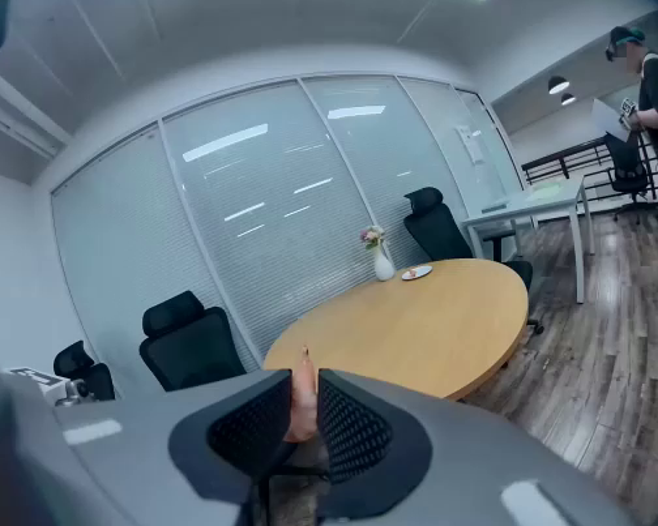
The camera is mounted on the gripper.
Prompt: hey which is further back, point (413,359) or point (243,347)
Response: Point (243,347).

Prompt: How far back from the lens is point (225,216) (millimetres)?
Response: ~1106 mm.

Prompt: camera to point (137,255) distance pls
[millimetres]
Response: ~903 mm.

Prompt: Tell me: point (443,180) or point (226,244), which is nearer the camera?
Response: Point (226,244).

Prompt: Estimate the camera's range to point (239,286). [millimetres]
Response: ~1116 mm.

Prompt: Kindly provide the distance between point (239,286) and point (443,180). [millimetres]
Response: ~1937 mm.

